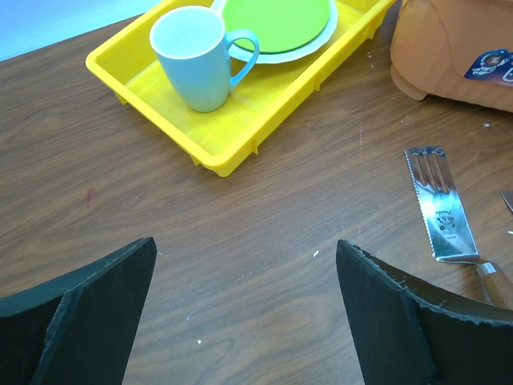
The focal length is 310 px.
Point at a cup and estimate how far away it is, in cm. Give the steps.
Location: (191, 42)
Opposite edges: (158, 20), (238, 83)
Size in pixels = √((238 − 158)² + (83 − 20)²) = 102 px
Physical size ≈ 11.4 cm
Distance from the camera = focal length × physical size / size in pixels = 310 × 11.4 / 102 = 34.6 cm
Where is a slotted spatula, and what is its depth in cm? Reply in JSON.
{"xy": [450, 234], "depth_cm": 33.8}
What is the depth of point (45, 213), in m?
0.378
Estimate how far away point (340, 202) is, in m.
0.361
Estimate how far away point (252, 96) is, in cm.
42.6
